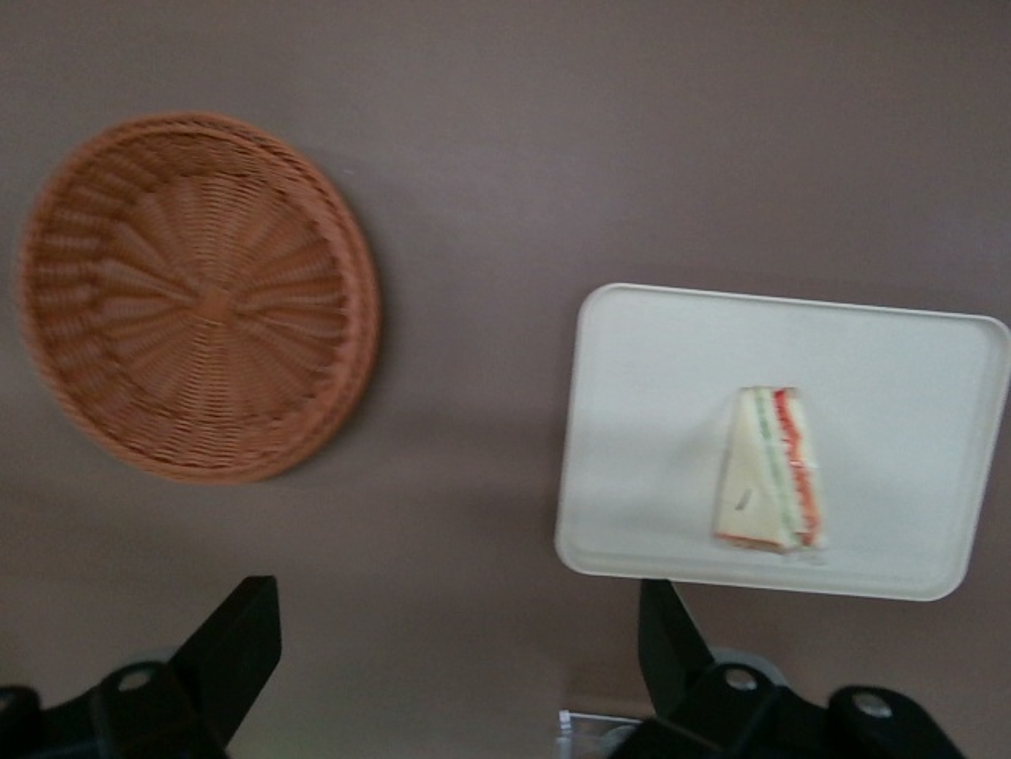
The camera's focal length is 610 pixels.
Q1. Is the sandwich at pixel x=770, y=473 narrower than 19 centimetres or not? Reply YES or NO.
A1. YES

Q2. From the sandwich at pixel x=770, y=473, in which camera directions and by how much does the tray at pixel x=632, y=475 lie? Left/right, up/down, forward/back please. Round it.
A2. 12 centimetres to the left / 0 centimetres down / 0 centimetres forward

